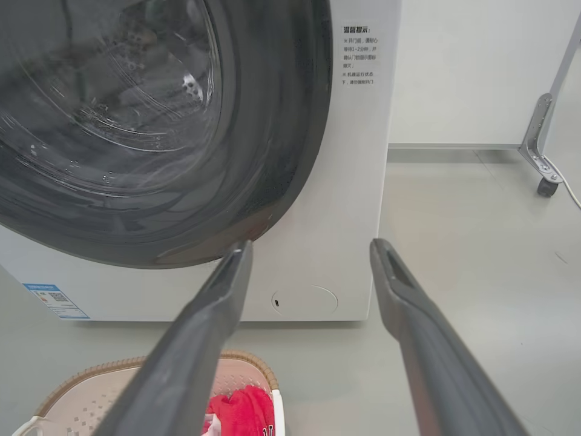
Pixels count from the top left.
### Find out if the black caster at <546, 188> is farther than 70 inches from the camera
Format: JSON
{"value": false}

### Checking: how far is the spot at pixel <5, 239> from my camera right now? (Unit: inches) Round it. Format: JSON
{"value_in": 19}

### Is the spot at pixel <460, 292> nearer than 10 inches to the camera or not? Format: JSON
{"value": false}

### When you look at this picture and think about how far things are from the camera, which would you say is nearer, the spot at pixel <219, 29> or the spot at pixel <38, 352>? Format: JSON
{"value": "spot at pixel <219, 29>"}

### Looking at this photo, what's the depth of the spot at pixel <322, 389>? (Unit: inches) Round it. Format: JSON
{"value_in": 19}

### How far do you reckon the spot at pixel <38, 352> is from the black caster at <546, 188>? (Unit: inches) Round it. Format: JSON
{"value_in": 52}

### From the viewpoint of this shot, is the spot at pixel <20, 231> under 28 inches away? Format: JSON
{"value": true}

